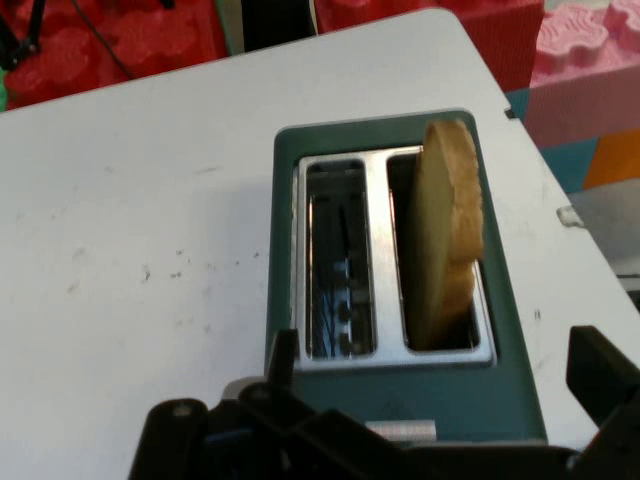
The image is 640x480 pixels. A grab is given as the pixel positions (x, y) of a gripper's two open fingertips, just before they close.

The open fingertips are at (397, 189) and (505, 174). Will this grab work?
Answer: Yes

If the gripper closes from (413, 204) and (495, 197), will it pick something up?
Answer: Yes

